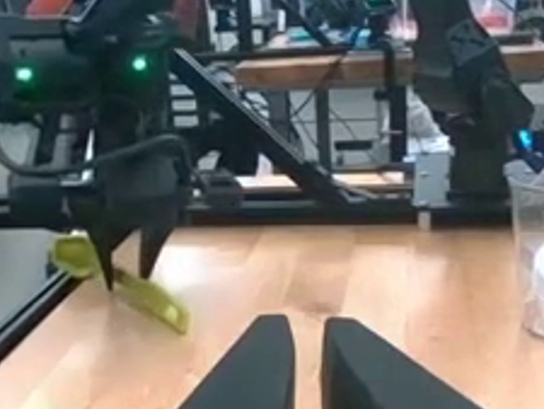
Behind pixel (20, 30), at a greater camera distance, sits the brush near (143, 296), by 100 mm.
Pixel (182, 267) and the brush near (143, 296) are 105 mm apart.
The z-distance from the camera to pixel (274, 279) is 690 mm.
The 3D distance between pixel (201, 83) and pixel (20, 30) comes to 280 mm.
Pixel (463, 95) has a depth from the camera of 716 mm.
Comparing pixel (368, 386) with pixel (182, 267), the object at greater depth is pixel (182, 267).
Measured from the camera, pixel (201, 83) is 803 mm away.
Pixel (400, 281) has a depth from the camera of 660 mm.
